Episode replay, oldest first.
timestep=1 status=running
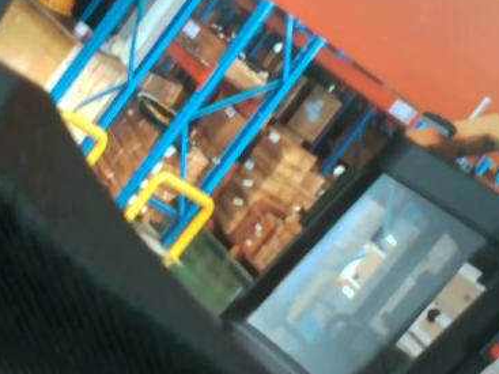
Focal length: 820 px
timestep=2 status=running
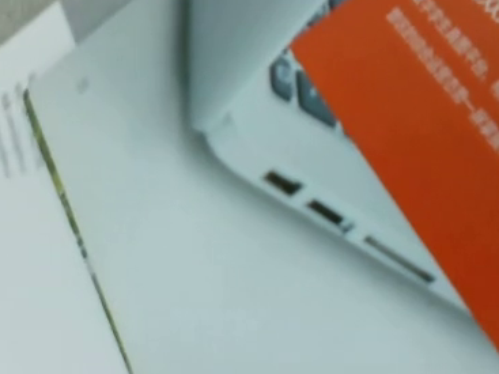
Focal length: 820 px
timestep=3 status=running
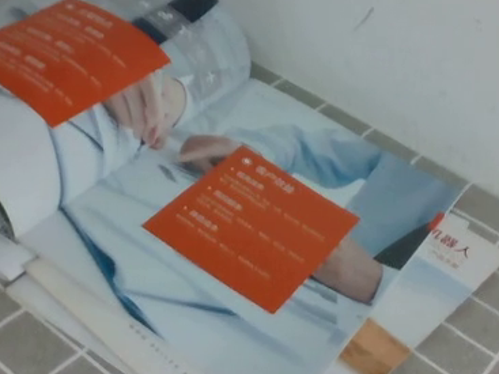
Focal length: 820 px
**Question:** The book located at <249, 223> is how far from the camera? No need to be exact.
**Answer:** 572mm

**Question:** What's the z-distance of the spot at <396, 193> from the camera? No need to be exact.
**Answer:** 634mm

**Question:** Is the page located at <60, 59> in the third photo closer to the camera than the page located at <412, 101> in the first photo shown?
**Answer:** no

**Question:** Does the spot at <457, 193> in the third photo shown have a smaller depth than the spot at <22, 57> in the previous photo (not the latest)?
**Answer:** no

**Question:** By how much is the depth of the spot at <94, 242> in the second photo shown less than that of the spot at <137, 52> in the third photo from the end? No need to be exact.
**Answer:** 32mm

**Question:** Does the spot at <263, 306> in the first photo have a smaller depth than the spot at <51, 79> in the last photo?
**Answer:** yes

